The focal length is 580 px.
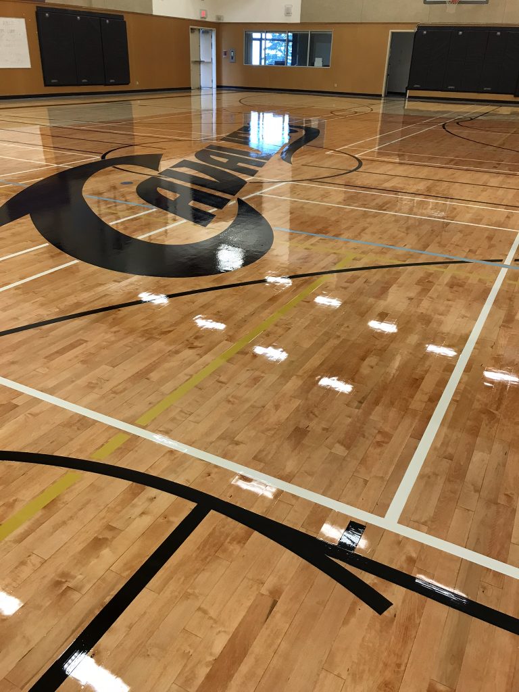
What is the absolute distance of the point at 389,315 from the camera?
4656 mm

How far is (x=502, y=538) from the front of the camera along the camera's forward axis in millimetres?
2553

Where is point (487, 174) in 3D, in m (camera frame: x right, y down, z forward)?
(3.91, -2.93, 10.02)

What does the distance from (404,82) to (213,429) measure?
28.0m

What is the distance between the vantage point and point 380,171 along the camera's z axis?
10.1 meters

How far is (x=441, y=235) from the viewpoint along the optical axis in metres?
6.69

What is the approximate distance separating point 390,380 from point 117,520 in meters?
1.96

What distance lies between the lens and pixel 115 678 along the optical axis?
1.93 metres

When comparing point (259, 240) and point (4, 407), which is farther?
point (259, 240)

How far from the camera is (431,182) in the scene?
9.35 metres

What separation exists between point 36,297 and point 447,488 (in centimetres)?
355

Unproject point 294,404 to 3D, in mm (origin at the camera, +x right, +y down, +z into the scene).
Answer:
(206, 346, 3461)

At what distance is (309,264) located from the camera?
18.6 feet

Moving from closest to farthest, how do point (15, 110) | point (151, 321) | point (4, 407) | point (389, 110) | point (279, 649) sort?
point (279, 649) → point (4, 407) → point (151, 321) → point (15, 110) → point (389, 110)

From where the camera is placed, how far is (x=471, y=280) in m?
5.40

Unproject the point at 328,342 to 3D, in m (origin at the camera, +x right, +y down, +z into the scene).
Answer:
(0.49, -0.03, 4.21)

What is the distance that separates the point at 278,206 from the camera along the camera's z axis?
768 cm

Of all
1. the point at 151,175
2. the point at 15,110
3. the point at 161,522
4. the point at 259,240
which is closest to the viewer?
the point at 161,522

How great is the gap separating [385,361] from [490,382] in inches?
26.8

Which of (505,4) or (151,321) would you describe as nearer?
(151,321)

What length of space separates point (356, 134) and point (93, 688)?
14.0 m

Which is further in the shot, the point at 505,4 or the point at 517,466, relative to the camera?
the point at 505,4

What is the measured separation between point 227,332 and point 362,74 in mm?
23430
